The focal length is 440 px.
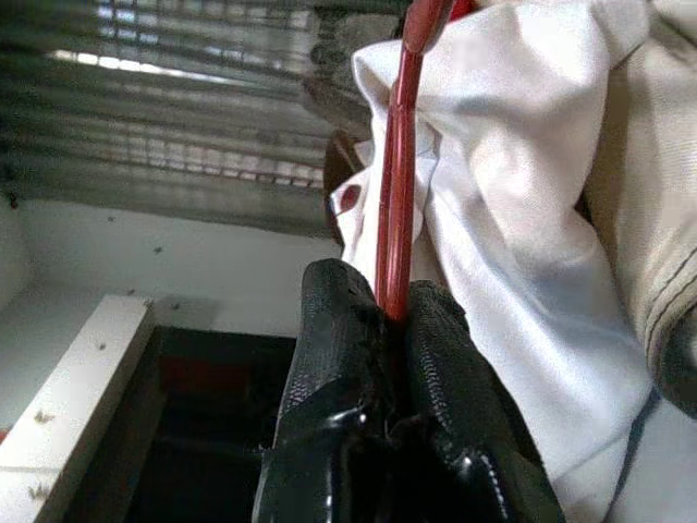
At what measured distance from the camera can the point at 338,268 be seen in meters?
0.09

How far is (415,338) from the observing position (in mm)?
72

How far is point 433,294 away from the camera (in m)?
0.08

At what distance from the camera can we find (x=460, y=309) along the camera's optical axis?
83 millimetres

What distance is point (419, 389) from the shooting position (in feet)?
0.21

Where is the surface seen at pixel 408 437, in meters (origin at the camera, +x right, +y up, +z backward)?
(0.008, -0.025, -0.060)

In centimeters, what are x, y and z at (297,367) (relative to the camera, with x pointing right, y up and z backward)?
(-0.8, -1.7, -6.7)

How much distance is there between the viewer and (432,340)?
6.9 centimetres

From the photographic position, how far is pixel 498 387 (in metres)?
0.07

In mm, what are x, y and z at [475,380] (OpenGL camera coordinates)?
(18, -18, -63)

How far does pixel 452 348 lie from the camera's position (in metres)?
0.07

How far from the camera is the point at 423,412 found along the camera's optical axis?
0.199 ft
